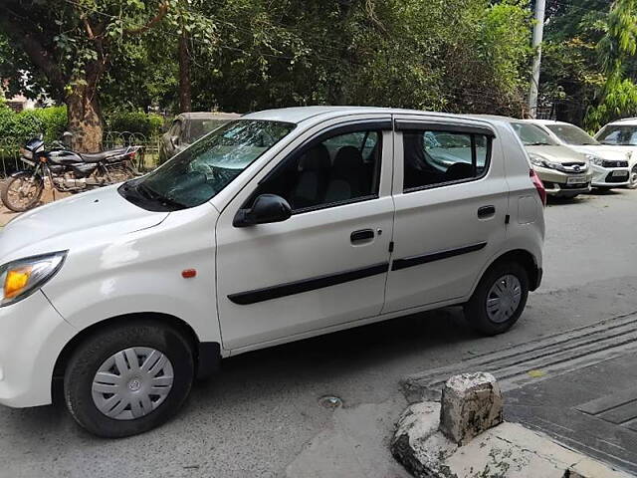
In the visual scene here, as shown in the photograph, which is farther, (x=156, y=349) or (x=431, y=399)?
(x=431, y=399)

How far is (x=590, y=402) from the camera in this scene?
3.44 metres

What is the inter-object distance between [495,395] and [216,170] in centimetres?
210

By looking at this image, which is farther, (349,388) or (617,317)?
(617,317)

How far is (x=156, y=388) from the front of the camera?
3045 millimetres

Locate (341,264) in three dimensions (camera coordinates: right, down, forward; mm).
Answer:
(145, 158, 3486)

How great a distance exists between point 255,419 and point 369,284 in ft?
3.61

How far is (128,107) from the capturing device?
15719mm

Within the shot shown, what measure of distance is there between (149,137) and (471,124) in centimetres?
1232

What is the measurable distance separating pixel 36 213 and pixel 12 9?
8.67 m

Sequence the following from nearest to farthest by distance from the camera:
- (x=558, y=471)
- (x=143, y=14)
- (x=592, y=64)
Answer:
(x=558, y=471) → (x=143, y=14) → (x=592, y=64)

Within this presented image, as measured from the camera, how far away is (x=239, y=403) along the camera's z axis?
3449 millimetres

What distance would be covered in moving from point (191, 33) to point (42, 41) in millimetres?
2942

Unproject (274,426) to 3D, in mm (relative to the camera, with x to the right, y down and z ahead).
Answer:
(-254, 1076, 3219)

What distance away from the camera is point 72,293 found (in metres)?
2.77

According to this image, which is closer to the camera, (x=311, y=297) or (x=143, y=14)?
(x=311, y=297)

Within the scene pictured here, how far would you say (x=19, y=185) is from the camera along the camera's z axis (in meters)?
8.95

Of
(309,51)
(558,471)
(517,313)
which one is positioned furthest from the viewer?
(309,51)

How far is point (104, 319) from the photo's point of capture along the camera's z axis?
2.83m

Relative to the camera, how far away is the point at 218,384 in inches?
144

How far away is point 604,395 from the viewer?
11.6 feet

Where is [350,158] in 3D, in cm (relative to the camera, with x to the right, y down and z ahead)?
(21, -53, 368)

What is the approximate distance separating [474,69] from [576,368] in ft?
48.0
